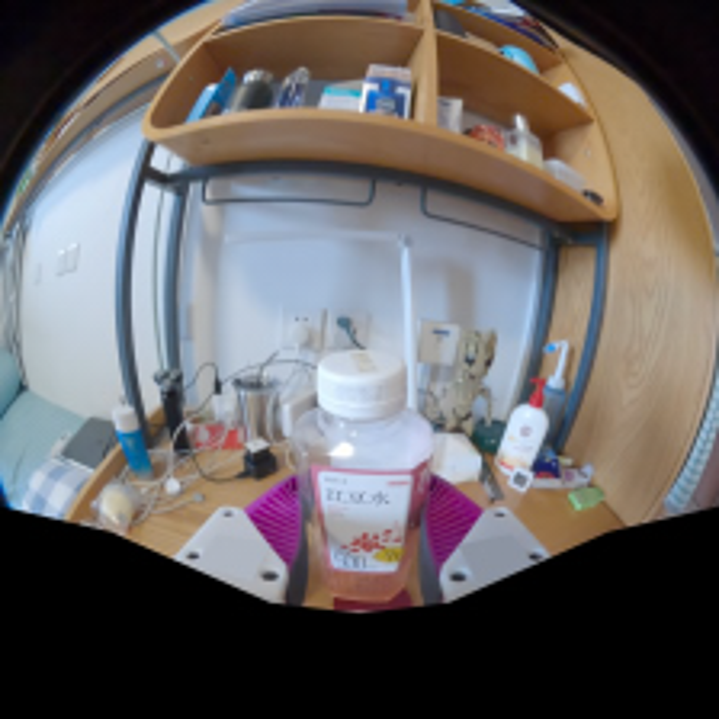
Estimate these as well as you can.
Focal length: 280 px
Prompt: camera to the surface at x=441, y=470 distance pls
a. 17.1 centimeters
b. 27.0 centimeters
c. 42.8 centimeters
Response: c. 42.8 centimeters

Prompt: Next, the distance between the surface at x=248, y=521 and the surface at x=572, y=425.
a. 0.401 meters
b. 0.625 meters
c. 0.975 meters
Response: b. 0.625 meters

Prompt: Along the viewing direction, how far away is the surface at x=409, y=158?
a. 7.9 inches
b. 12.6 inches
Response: b. 12.6 inches

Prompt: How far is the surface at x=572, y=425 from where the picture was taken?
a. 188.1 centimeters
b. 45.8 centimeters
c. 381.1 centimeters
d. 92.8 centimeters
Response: b. 45.8 centimeters

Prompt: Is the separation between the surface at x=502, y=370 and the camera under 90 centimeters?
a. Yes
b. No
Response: a. Yes

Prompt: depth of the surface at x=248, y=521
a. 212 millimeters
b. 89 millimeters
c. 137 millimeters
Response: b. 89 millimeters

